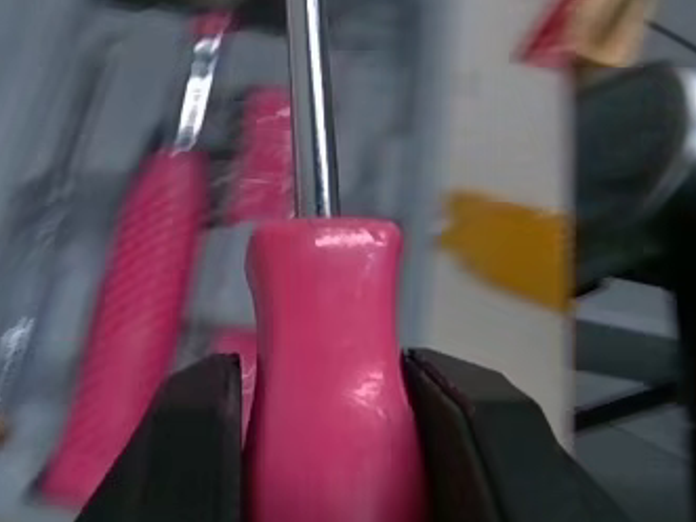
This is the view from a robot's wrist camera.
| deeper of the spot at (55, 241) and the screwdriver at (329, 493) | spot at (55, 241) |
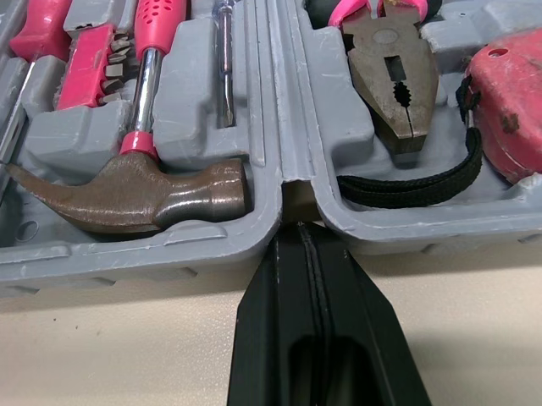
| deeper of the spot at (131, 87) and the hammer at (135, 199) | spot at (131, 87) |
